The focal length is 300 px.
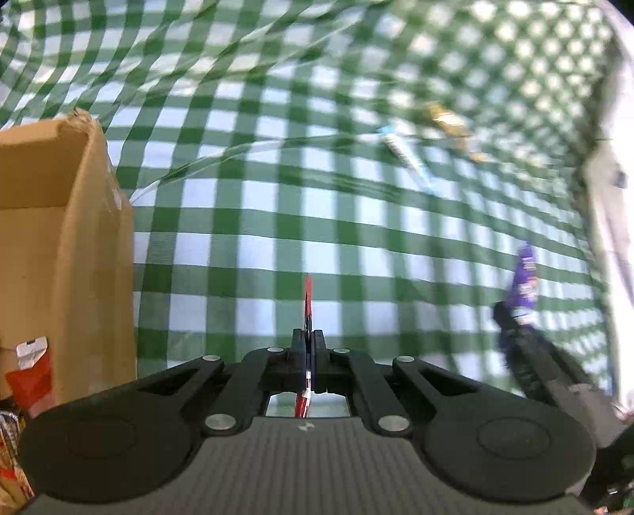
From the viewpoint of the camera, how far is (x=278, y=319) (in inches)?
8.92

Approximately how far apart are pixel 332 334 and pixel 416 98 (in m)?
0.343

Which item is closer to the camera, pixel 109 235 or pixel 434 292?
pixel 109 235

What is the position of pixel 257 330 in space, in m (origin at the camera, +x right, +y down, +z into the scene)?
(-0.039, 0.051, 0.220)

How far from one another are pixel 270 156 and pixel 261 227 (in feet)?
0.245

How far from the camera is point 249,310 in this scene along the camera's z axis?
0.733 ft

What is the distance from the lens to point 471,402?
0.061 metres

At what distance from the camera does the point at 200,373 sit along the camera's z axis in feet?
0.262

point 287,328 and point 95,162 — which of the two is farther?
point 287,328

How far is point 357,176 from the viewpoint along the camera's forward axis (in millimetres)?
287

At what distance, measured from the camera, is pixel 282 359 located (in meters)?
0.104

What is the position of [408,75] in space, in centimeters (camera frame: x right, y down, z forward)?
(14.4, -27.1, 34.3)

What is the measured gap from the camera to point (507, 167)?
14.97 inches

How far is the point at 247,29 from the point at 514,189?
446mm

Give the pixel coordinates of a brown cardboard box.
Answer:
[60, 246]

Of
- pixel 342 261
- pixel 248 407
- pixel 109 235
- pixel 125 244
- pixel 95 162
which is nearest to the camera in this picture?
pixel 248 407

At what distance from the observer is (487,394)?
63mm

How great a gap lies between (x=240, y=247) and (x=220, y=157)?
92 millimetres
